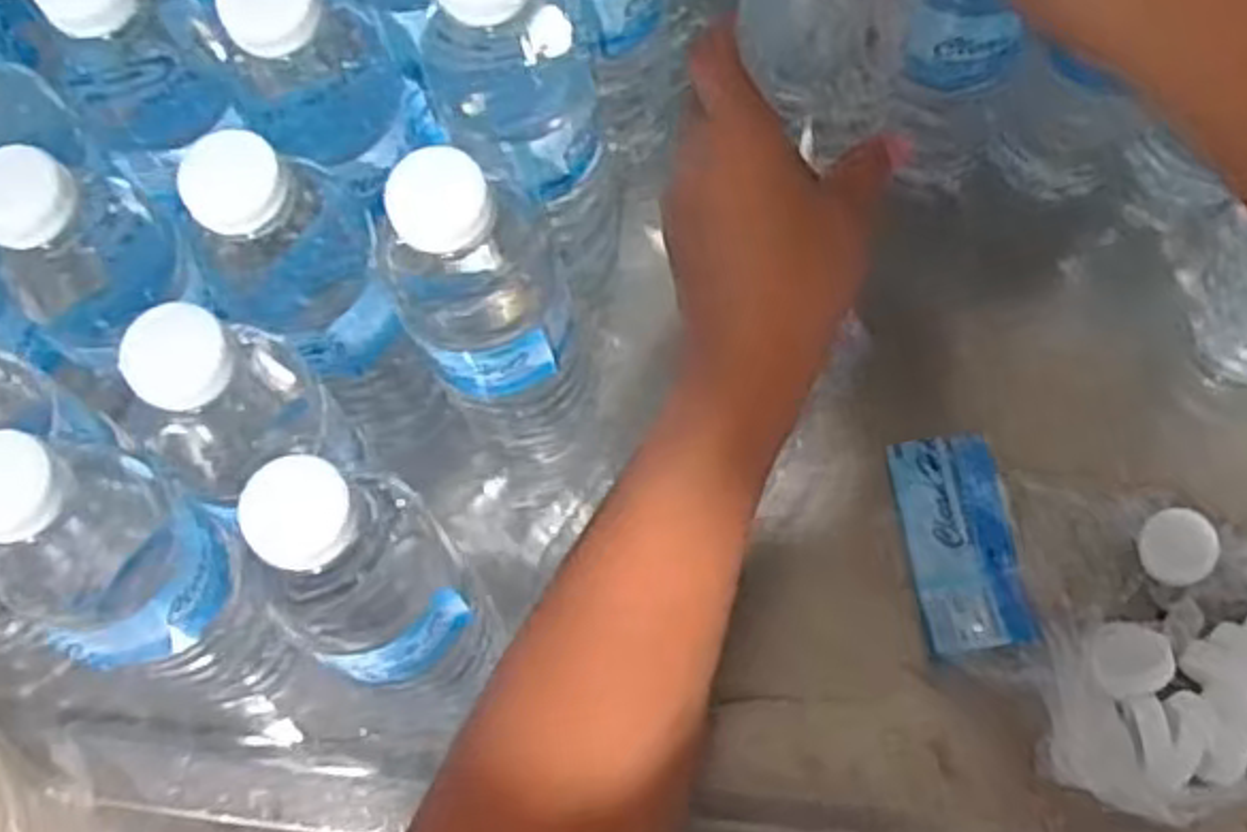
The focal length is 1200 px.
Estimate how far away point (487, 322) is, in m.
0.435
